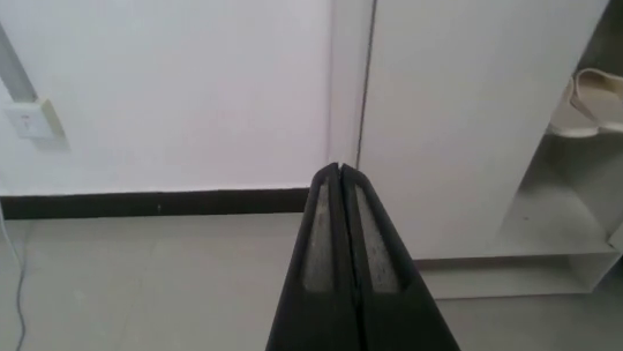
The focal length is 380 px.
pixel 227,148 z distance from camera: 72.4 cm
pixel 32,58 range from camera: 61.0 cm
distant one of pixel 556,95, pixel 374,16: pixel 556,95
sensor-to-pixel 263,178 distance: 77.0 cm
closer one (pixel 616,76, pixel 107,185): pixel 616,76
